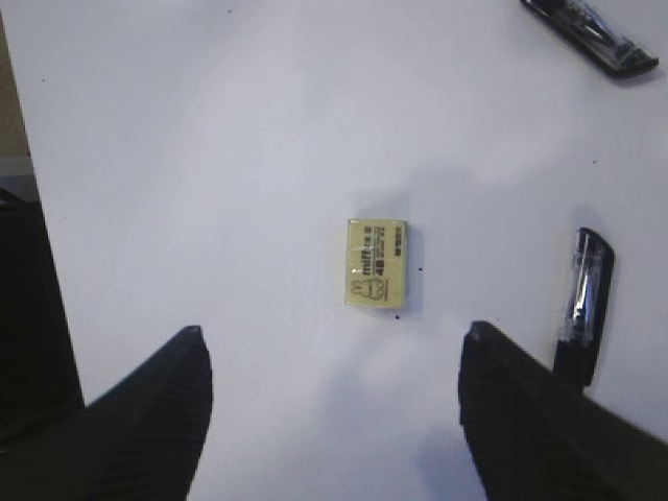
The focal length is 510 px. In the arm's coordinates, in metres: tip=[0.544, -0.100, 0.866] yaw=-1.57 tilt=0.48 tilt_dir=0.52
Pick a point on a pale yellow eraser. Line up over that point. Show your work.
Pale yellow eraser: pixel (378, 265)
Going straight down, the gripper lands at: (373, 298)
Offset right in the picture ≈ 0.001 m
Offset up in the picture ≈ 0.012 m
Picture right, in the arm's axes = (cos(yaw), sin(yaw)) = (cos(-1.57), sin(-1.57)) = (0.001, -1.000)
Picture up, in the arm's axes = (-sin(yaw), cos(yaw)) = (1.000, 0.001)
Move = offset right × picture right + offset up × picture up = 0.001 × (0.001, -1.000) + 0.012 × (1.000, 0.001) = (0.012, -0.001) m
Target = tip + move = (0.544, -0.100) + (0.012, -0.001) = (0.556, -0.101) m
Distance to move = √(0.012² + (-0.001)²) = 0.012 m
Lined up already (within 0.02 m)? 0.012 < 0.02, so yes
